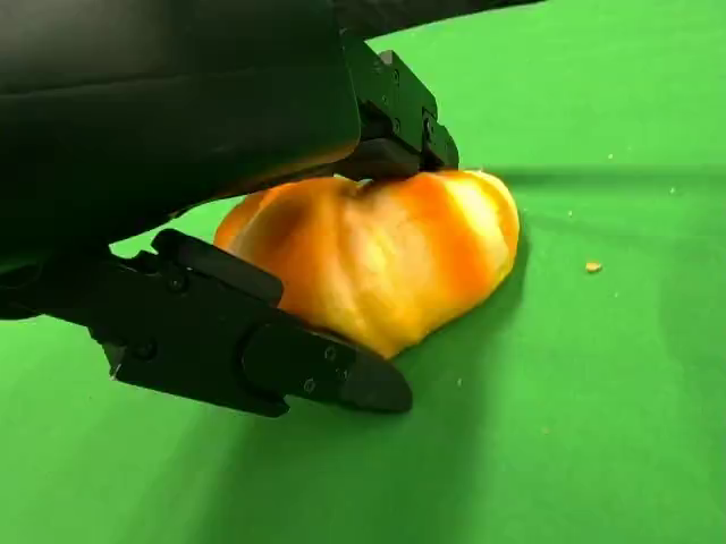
Query: The spot at pixel (106, 304) or the spot at pixel (678, 396), farther from camera?
Result: the spot at pixel (678, 396)
Query: Estimate the distance from the camera to the orange-striped bread roll at (374, 255). Roughly is fine.
Result: 128 mm
Query: The spot at pixel (193, 411) is how far from the camera? Roughly is fine.
Result: 157 mm
Query: Would the spot at pixel (135, 410) be more than 220 mm from the camera in this shot? Reply YES or NO.
Result: NO
